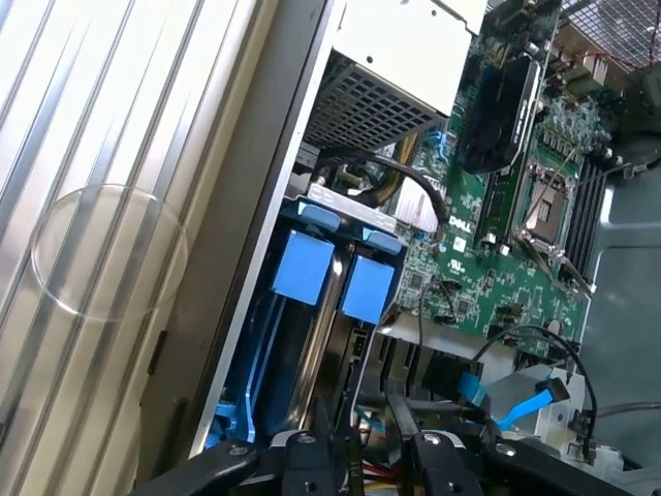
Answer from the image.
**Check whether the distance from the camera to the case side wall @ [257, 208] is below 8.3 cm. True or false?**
false

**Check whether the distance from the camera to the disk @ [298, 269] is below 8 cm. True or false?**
false

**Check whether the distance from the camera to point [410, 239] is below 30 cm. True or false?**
false

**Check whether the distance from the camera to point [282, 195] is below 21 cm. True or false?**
true

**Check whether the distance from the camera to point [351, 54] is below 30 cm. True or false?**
true

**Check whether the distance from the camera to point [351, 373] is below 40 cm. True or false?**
true

